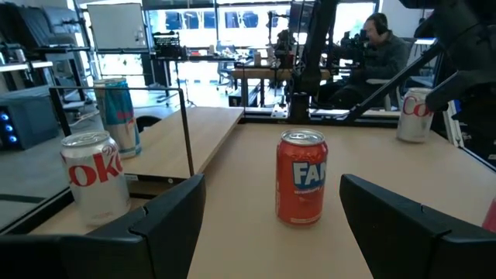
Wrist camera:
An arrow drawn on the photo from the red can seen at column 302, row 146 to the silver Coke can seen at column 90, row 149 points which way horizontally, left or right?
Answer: left
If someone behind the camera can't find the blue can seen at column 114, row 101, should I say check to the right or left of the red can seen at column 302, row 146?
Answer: left
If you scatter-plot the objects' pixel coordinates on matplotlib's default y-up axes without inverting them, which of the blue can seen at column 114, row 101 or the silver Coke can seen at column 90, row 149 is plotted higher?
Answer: the silver Coke can
